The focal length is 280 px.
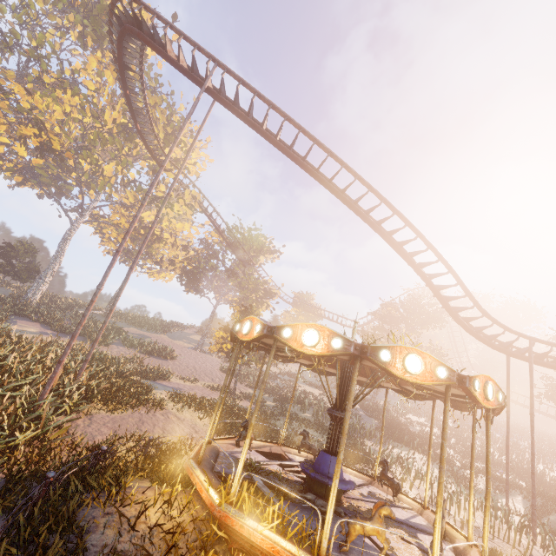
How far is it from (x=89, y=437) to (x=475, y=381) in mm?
10778

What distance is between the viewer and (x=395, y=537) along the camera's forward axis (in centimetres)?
648

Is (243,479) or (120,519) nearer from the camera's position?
(120,519)

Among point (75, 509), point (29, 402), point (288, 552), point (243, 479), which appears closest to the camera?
point (288, 552)

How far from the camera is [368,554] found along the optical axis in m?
5.41

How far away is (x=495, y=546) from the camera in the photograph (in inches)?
451

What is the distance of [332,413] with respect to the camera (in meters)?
8.38

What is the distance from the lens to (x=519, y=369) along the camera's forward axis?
76750mm

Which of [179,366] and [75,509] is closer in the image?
[75,509]

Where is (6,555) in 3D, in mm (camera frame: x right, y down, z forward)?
(-3729, 3812, 3818)

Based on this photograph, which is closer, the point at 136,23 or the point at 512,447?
the point at 136,23

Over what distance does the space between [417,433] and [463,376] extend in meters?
28.7

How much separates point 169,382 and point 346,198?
17788mm

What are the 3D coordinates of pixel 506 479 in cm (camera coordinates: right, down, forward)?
(1239, 1089, 1505)

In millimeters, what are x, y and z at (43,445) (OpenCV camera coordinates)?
(-6149, 4392, 7301)

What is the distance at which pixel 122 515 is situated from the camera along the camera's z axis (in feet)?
16.6

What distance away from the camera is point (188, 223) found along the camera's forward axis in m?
45.3

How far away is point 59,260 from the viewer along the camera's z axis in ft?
108

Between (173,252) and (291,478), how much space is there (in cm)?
4209

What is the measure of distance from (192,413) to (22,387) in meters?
7.00

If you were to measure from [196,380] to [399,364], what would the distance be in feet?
73.2

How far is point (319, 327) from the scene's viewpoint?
594 cm

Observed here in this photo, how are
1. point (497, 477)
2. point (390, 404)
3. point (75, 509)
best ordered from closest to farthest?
1. point (75, 509)
2. point (497, 477)
3. point (390, 404)
